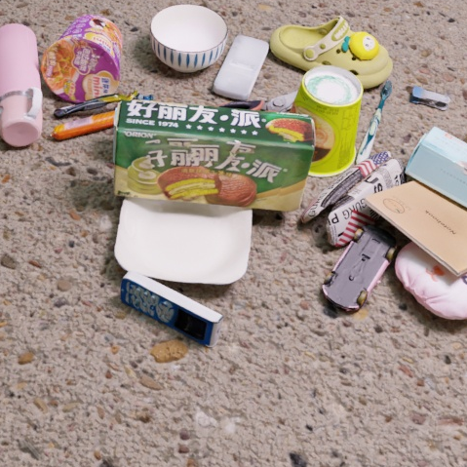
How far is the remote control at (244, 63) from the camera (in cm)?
134.8
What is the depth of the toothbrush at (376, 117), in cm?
128.7
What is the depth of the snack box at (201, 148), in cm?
110.1
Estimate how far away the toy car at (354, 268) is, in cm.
108.8
